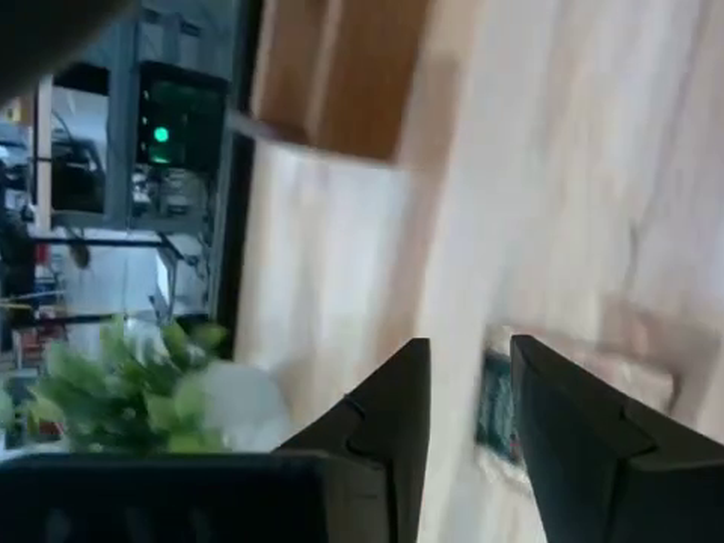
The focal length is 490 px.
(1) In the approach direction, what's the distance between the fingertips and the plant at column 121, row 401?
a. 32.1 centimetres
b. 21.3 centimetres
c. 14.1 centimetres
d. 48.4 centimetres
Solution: c
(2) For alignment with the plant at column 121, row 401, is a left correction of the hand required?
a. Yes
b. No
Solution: a
